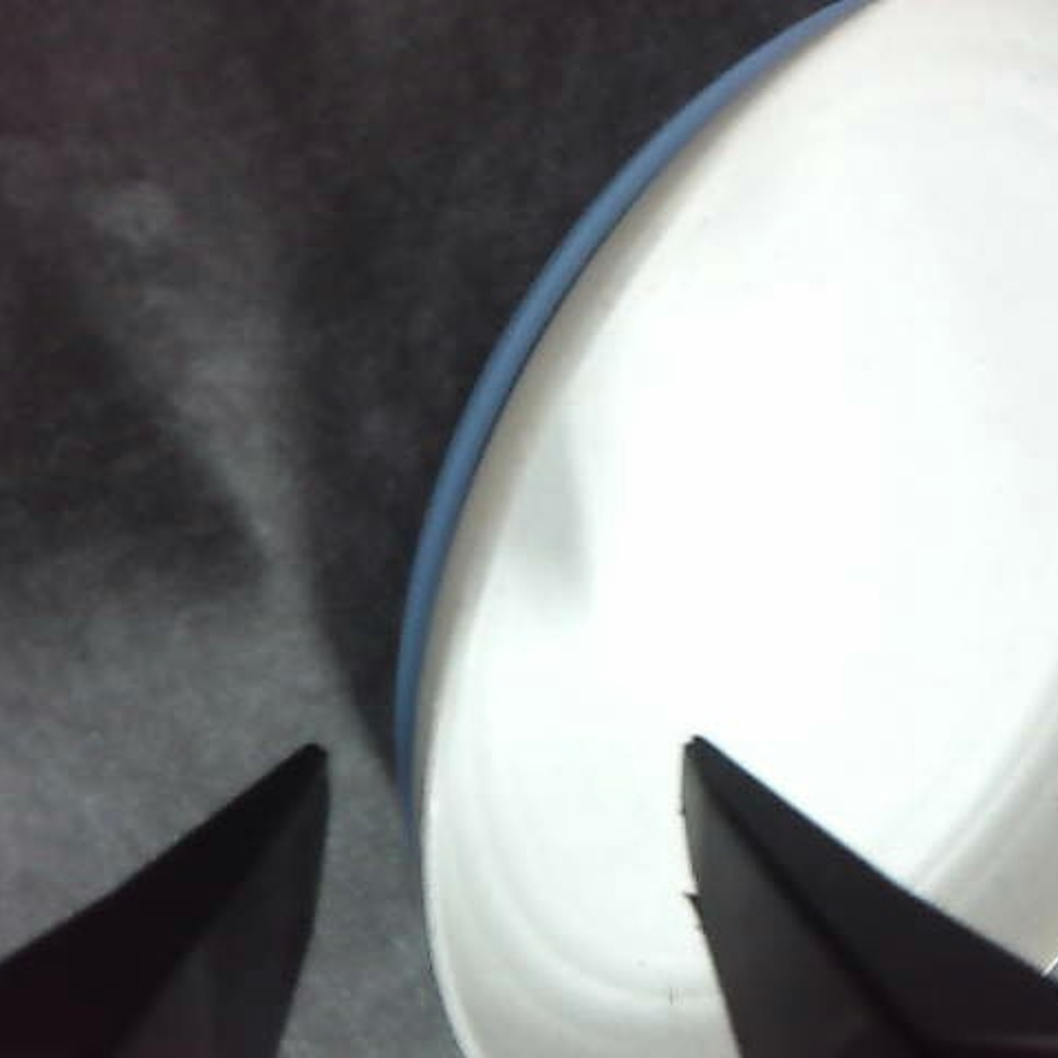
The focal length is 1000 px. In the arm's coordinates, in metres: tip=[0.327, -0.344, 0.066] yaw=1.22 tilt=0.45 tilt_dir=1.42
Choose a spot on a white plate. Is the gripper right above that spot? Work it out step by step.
White plate: pixel (832, 501)
Going straight down, the gripper lands at: (444, 696)
Offset right in the image ≈ 0.076 m
Offset up in the image ≈ 0.018 m
Image right, in the arm's axes = (cos(yaw), sin(yaw)) = (cos(1.22), sin(1.22)) = (0.344, 0.939)
Image up, in the arm's axes = (-sin(yaw), cos(yaw)) = (-0.939, 0.344)
Move = offset right × image right + offset up × image up = 0.076 × (0.344, 0.939) + 0.018 × (-0.939, 0.344) = (0.009, 0.078) m
Goal = tip + move = (0.327, -0.344) + (0.009, 0.078) = (0.336, -0.266) m
Length of the move = √(0.009² + 0.078²) = 0.079 m
Lined up (within 0.02 m)? 0.079 ≥ 0.02, so no
